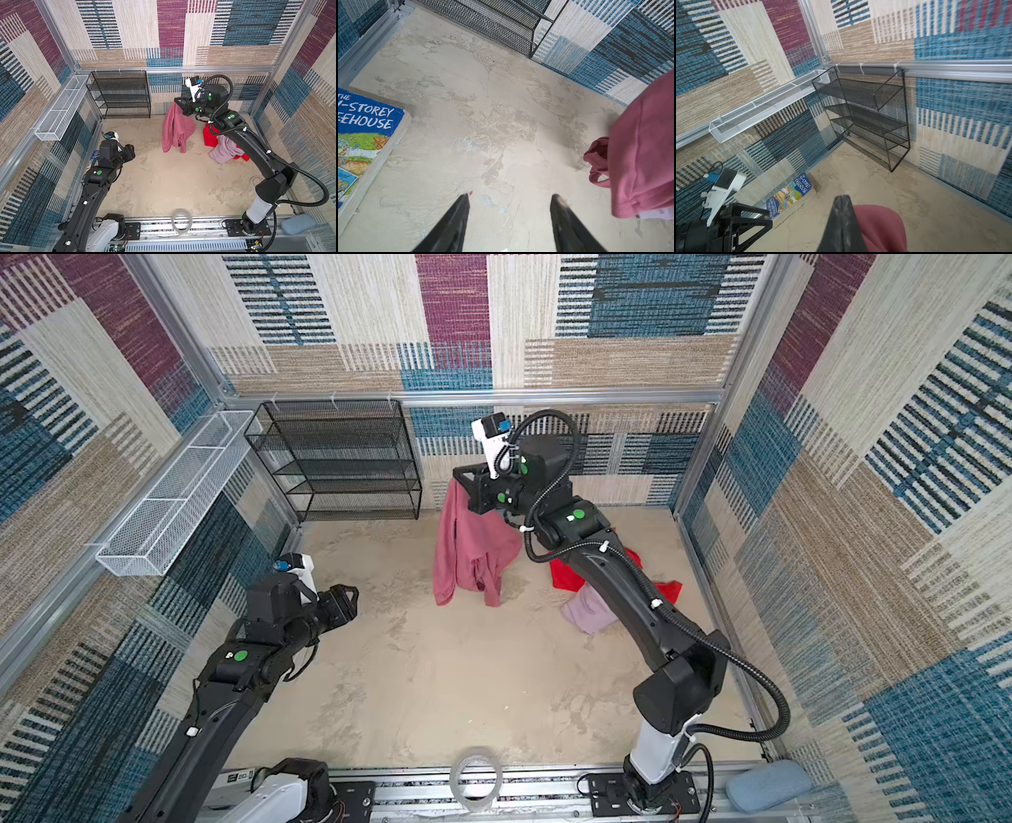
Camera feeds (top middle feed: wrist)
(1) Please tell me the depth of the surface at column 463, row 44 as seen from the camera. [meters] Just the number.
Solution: 0.431
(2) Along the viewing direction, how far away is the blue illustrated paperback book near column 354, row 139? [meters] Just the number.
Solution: 0.235
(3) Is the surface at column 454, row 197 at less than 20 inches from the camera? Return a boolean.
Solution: True
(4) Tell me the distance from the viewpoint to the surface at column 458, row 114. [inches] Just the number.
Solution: 13.6
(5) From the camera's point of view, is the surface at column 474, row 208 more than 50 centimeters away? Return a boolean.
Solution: False
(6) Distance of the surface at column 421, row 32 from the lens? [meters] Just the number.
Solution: 0.393
